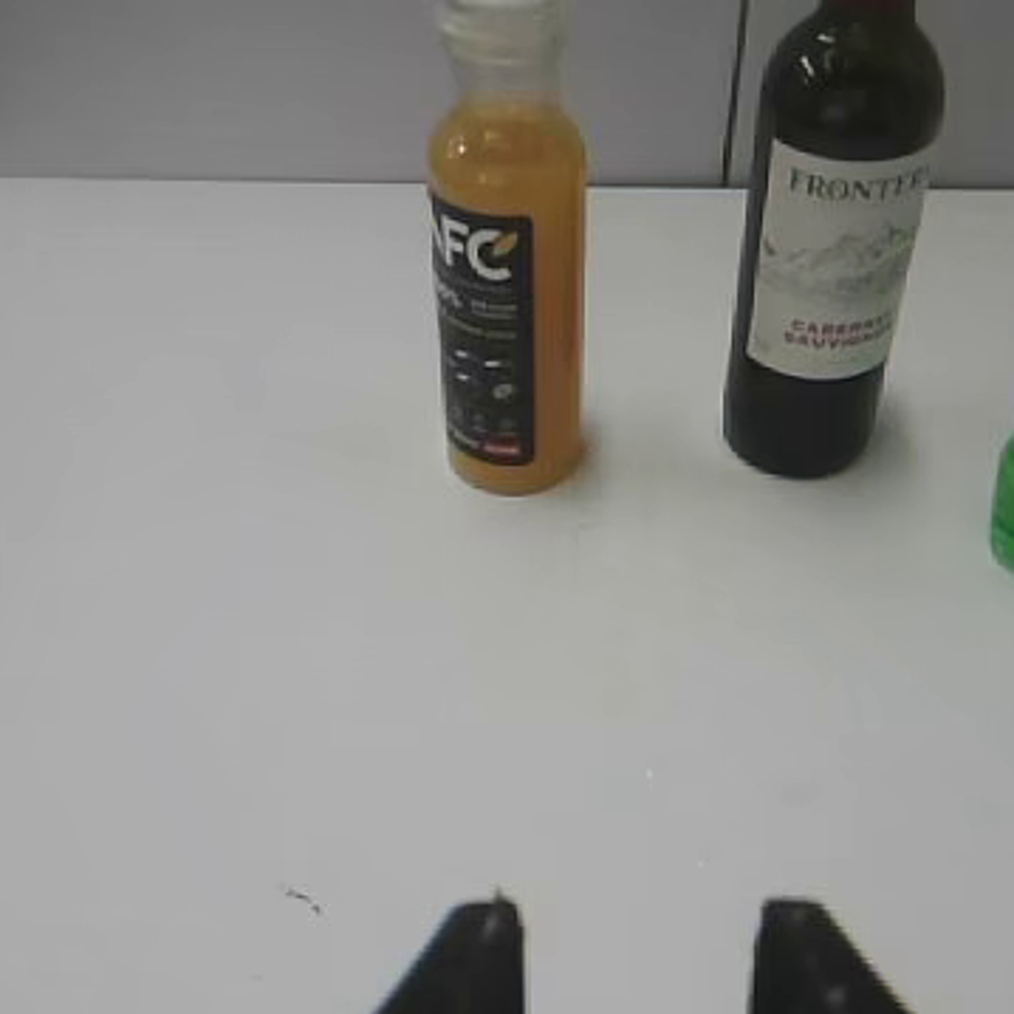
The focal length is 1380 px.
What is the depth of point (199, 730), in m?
0.445
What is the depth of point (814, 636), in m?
0.490
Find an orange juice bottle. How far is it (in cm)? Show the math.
Pixel: (509, 168)
Edges: (433, 247), (583, 247)
Span in pixels = 583 − 433 = 150 px
Real span ≈ 5.1 cm
Depth = focal length × real span / span in pixels = 1380 × 5.1 / 150 = 46.9 cm
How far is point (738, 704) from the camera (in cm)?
46.6
